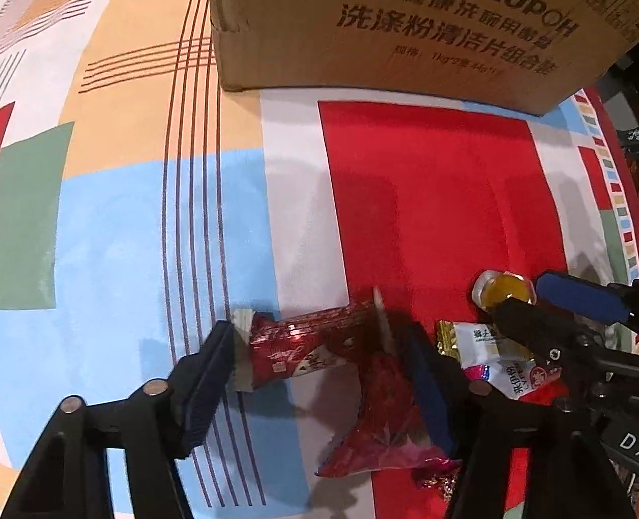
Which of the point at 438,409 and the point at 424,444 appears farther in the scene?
the point at 424,444

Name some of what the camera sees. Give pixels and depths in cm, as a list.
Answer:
- crumpled red bag (383,430): 10.5 cm
- red bar (302,344): 11.3 cm
- cardboard box (424,3): 9.1 cm
- round table (119,227): 12.5 cm

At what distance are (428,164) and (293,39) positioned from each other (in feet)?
0.310

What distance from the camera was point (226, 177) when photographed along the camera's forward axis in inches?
5.41

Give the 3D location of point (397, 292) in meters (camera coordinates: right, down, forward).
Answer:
(0.036, 0.016, 0.142)

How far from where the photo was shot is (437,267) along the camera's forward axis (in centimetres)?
14.7

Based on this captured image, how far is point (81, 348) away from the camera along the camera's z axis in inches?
4.41

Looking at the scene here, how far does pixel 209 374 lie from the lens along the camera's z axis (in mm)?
84

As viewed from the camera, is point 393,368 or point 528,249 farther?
point 528,249

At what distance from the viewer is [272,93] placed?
14.9cm

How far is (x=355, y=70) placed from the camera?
0.138 metres

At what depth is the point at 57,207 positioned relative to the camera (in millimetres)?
120

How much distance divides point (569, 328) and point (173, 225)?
173mm

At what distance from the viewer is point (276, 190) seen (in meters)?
0.140

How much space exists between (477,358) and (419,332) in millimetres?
52

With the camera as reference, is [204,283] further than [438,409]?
Yes

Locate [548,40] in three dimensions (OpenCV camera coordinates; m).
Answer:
(0.120, -0.112, 0.098)

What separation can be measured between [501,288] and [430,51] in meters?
0.124
